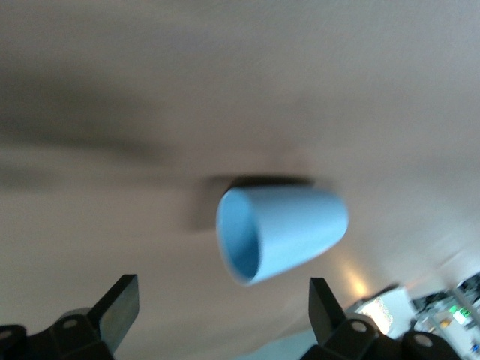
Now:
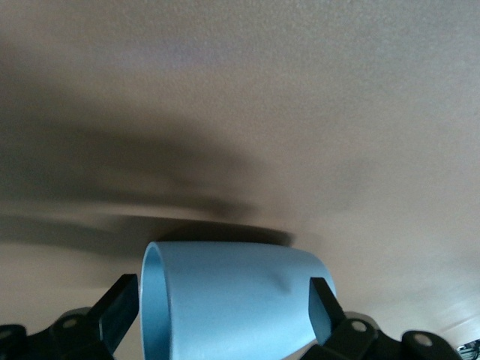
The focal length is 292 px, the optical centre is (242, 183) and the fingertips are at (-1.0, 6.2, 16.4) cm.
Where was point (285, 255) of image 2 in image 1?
[312, 192]
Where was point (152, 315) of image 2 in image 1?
[235, 235]
